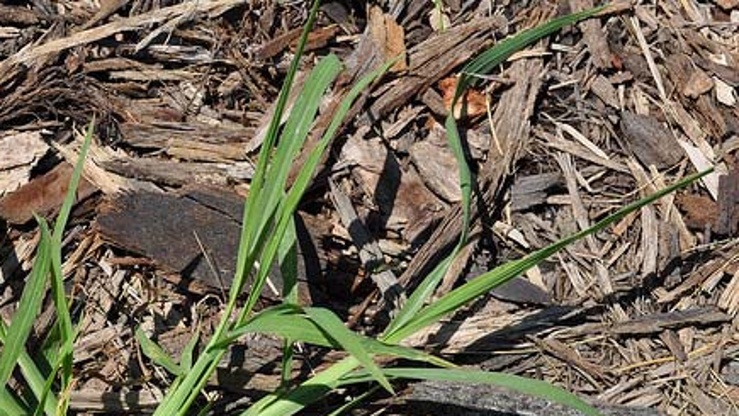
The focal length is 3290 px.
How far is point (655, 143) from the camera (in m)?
1.22
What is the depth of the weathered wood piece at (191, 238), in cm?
120.3
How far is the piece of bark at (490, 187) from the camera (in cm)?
121.6
